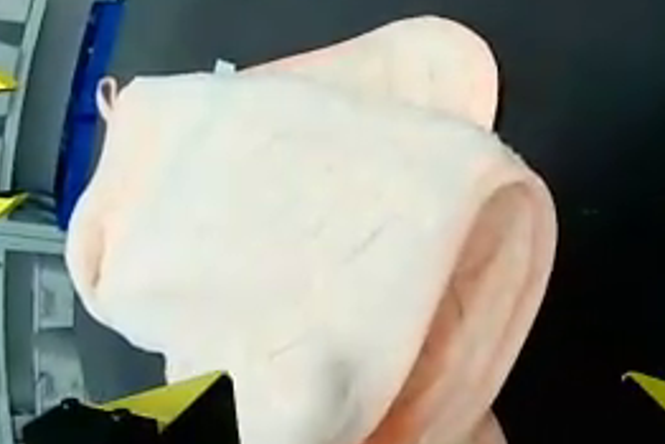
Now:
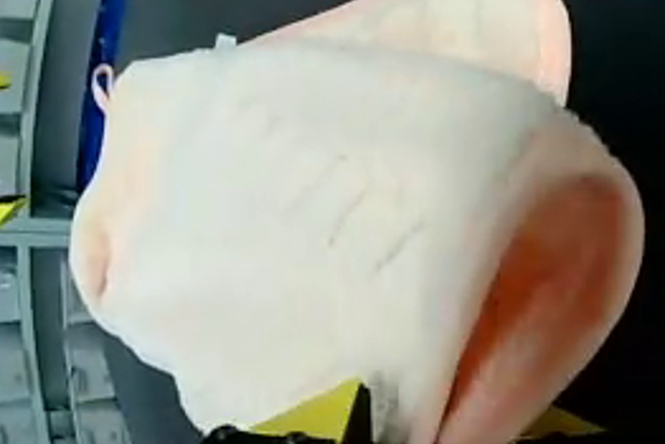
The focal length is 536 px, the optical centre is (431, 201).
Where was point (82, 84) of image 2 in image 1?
[67, 93]
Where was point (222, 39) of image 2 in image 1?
[221, 65]
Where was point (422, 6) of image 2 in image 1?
[388, 59]
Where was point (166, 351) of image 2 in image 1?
[157, 333]
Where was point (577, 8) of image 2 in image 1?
[512, 69]
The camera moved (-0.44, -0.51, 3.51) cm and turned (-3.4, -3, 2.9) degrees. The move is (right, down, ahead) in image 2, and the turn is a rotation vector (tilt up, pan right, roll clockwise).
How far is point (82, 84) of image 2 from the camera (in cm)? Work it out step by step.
In image 1: (67, 93)
Lens distortion: too large to triangulate
Depth ≈ 171.8 cm
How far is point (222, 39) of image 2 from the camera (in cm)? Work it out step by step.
In image 1: (221, 65)
Lens distortion: too large to triangulate
Depth ≈ 30.5 cm
